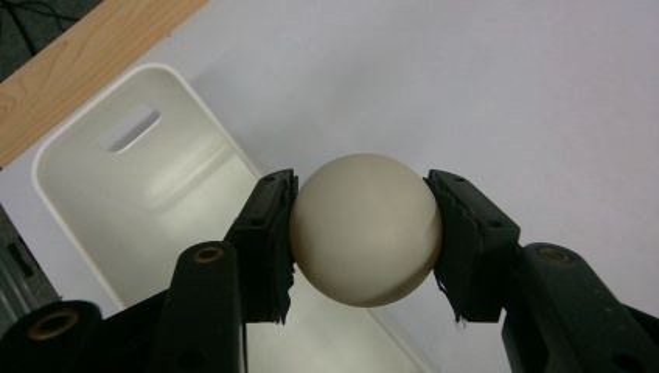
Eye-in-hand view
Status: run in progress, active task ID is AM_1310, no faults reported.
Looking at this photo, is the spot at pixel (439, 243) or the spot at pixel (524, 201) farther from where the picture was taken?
the spot at pixel (524, 201)
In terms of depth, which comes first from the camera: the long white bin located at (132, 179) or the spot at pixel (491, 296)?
the spot at pixel (491, 296)
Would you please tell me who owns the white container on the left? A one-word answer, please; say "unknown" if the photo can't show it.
Unknown
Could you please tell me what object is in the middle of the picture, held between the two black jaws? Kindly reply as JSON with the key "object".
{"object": "ball"}
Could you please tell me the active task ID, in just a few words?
It is AM_1310.
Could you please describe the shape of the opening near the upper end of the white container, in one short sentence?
It is an elongated slot with rounded ends.
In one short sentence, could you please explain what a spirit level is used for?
A spirit level is used to check whether a surface is perfectly horizontal or vertical.
